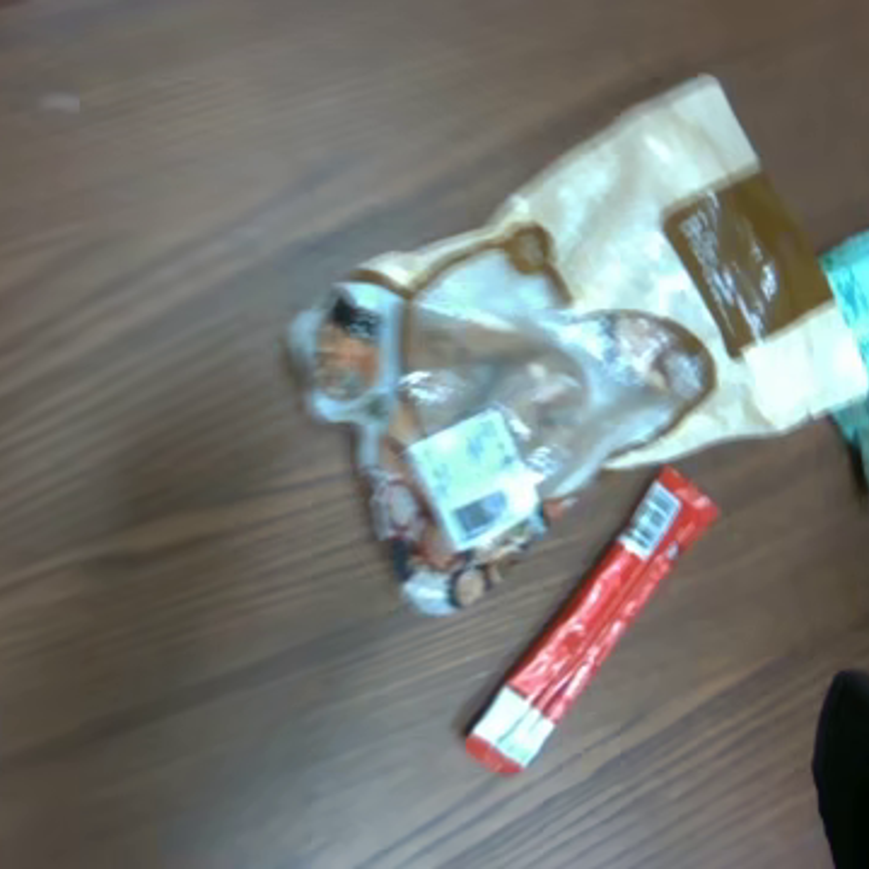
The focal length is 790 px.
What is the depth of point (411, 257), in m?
0.32
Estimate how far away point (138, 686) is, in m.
0.34
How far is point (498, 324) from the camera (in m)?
0.33
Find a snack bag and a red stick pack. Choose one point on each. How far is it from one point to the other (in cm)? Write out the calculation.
Snack bag: at (611, 334), depth ≈ 33.8 cm
Red stick pack: at (546, 679), depth ≈ 35.5 cm
Gap across the image ≈ 15.6 cm
Depth gap = 35.5 − 33.8 = 1.7 cm
Straight-line distance = √(gap across the image² + depth gap²) = √(15.6² + 1.7²) = 15.7 cm
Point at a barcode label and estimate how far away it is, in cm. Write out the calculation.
Pixel: (648, 529)
Opposite edges: (635, 552), (669, 493)
Size in the image = √((669 − 635)² + (552 − 493)²) = 68 px
True size ≈ 3.1 cm
Distance from the camera = focal length × true size ÷ size in the image = 790 × 3.1 ÷ 68 = 36.0 cm
